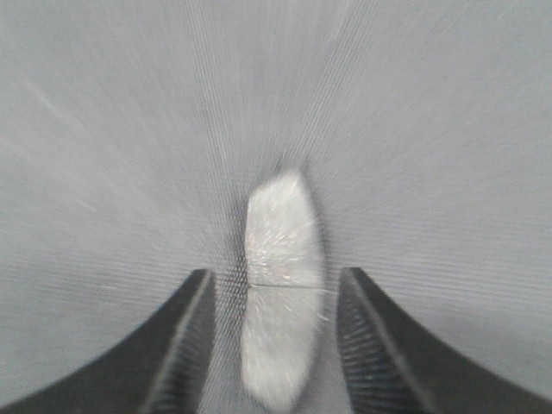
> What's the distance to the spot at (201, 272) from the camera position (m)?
approx. 0.112 m
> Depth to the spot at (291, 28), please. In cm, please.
approx. 21.1 cm
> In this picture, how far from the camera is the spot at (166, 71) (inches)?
approx. 8.6 in
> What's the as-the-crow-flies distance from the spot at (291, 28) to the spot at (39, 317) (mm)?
approx. 197 mm
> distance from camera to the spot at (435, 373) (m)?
approx. 0.069 m
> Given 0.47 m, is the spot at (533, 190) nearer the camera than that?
yes
